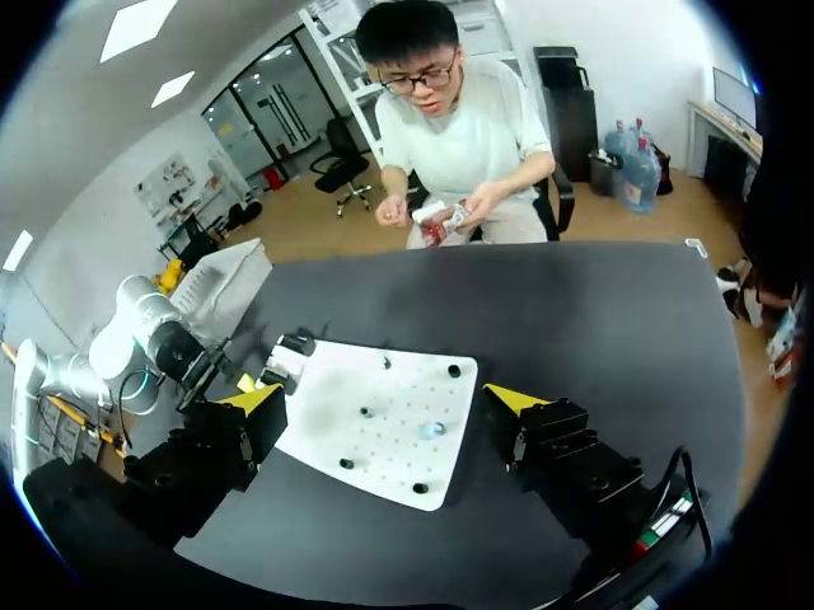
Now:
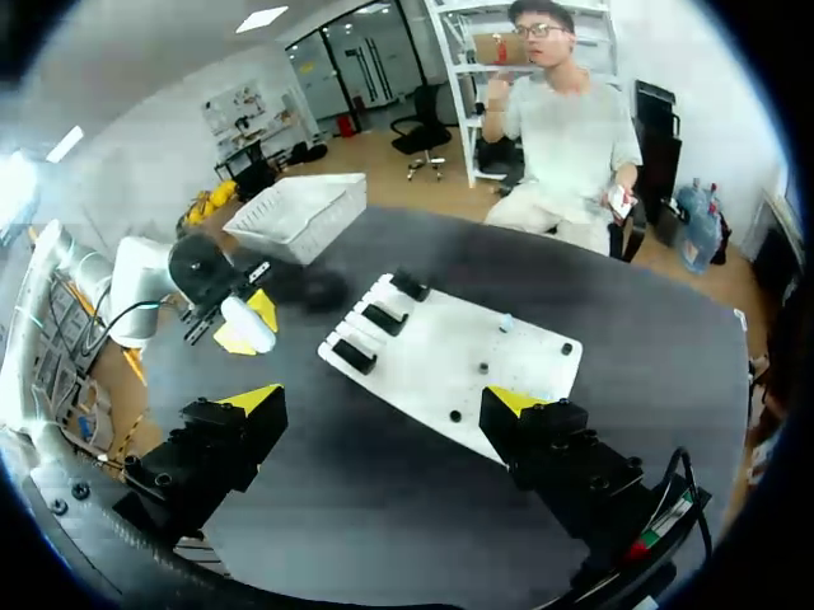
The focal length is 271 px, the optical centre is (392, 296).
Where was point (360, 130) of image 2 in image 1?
[288, 178]
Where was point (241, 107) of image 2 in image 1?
[171, 182]
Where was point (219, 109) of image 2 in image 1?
[151, 189]
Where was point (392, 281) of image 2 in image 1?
[282, 342]
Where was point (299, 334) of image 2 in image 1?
hidden
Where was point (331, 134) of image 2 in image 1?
[261, 189]
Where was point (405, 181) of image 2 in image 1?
[336, 219]
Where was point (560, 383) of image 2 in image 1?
[452, 410]
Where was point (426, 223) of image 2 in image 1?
[319, 270]
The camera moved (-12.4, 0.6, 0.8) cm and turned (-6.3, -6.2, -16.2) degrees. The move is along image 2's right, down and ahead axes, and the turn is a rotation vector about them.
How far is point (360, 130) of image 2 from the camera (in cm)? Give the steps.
Same point in image 1: (288, 178)
Lens distortion: too large to triangulate
Depth by eye ~ 423.9 cm
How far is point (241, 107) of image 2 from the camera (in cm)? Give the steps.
Same point in image 1: (171, 182)
Lens distortion: too large to triangulate
Depth by eye ~ 322.2 cm
